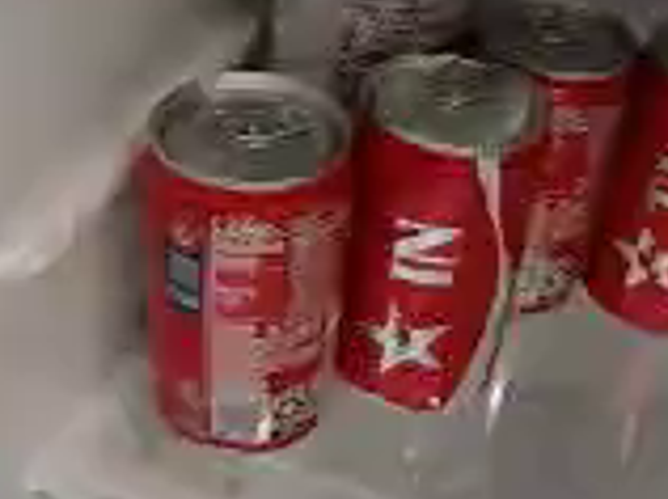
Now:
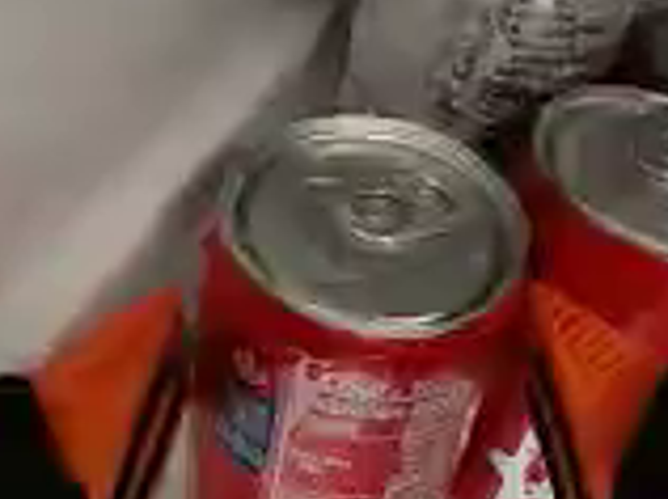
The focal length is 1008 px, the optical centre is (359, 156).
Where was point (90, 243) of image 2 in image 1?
[95, 165]
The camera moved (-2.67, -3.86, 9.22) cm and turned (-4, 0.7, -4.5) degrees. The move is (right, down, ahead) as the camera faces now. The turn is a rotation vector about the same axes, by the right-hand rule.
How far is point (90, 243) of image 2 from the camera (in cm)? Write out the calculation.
Match in image 1: (95, 165)
Lens distortion: small
Corrected for the turn = (95, 165) rotated by (4, -0.7, 4.5) degrees = (84, 73)
Disparity in y = 73 − 243 = -170 px
Pixels from centre = 73 − 156 = -83 px
Depth = (focal length × move down − pixels from centre × move ahead) ÷ disparity = (1008 × (-3.86) − (-83) × 9.22) ÷ (-170) = (-3890.88 − (-765.26)) ÷ (-170) = -3125.62 ÷ (-170) = 18.4 cm
